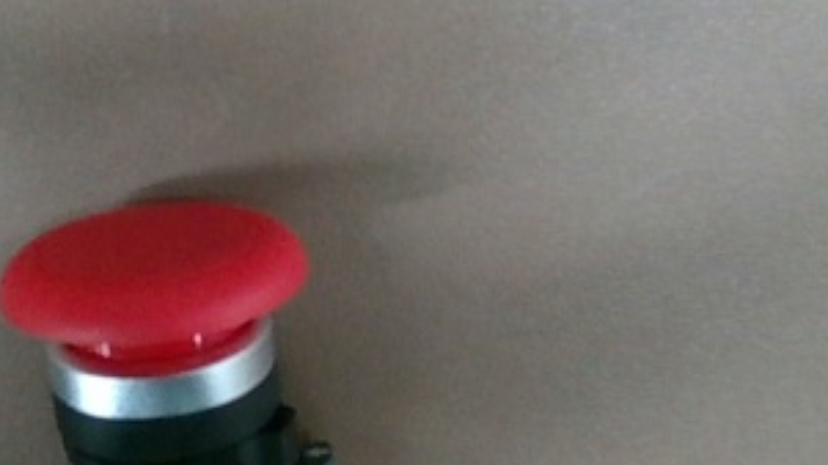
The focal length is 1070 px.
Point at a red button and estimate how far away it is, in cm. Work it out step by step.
Position in the image: (152, 287)
Endpoints: (11, 323), (302, 250)
Apparent size = sqrt((302 - 11)**2 + (323 - 250)**2) = 300 px
Actual size ~ 3.9 cm
Depth = focal length * actual size / apparent size = 1070 * 3.9 / 300 = 13.9 cm
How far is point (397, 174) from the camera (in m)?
0.153
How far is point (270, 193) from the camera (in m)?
0.155
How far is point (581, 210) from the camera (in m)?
0.152
